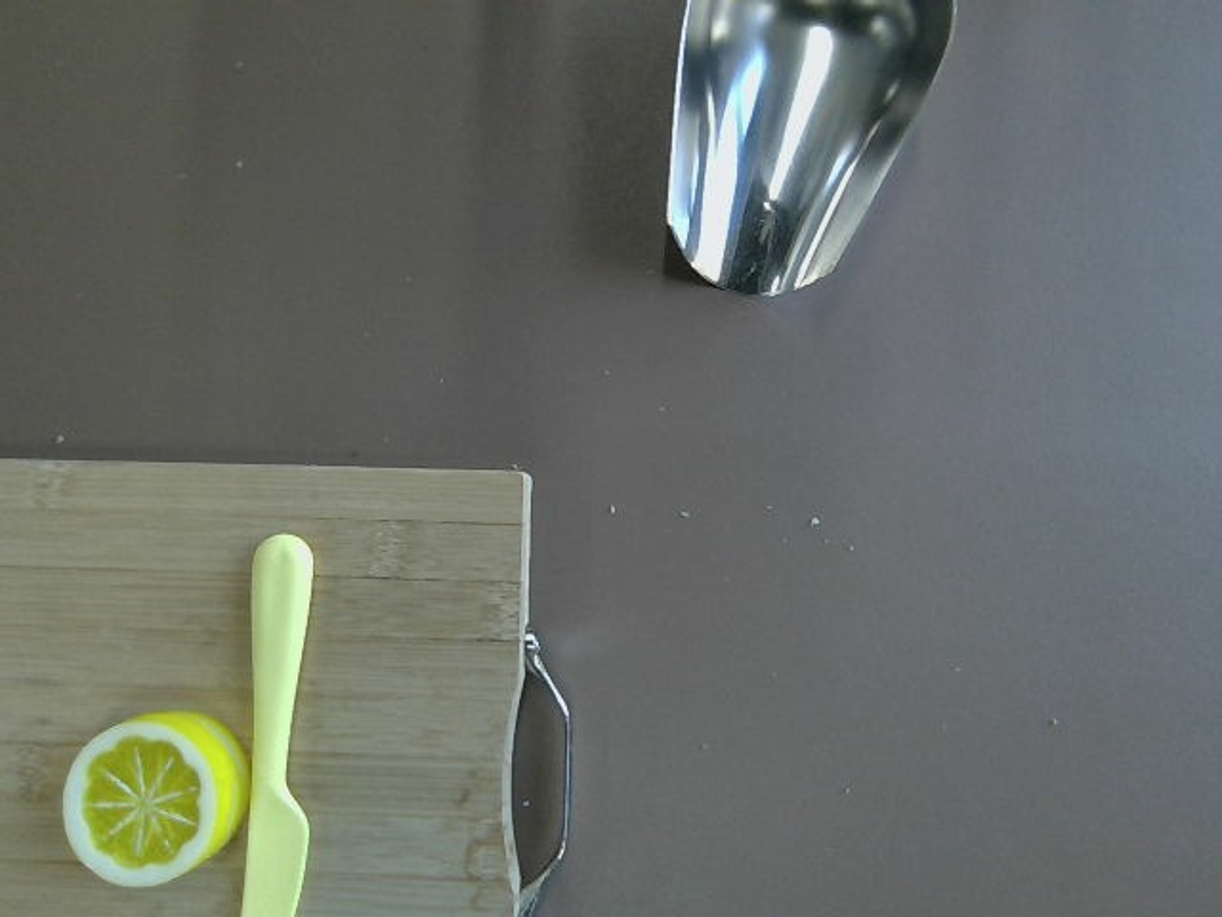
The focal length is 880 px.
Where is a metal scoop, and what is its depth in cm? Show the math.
Location: (800, 132)
Endpoints: (670, 136), (898, 150)
Apparent size = √((898 − 670)² + (150 − 136)²) = 228 px
Real size ≈ 8.6 cm
Distance from the camera = focal length × real size ÷ apparent size = 880 × 8.6 ÷ 228 = 33.2 cm
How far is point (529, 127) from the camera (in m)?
0.36
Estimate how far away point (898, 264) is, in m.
0.36
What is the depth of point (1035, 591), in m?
0.35
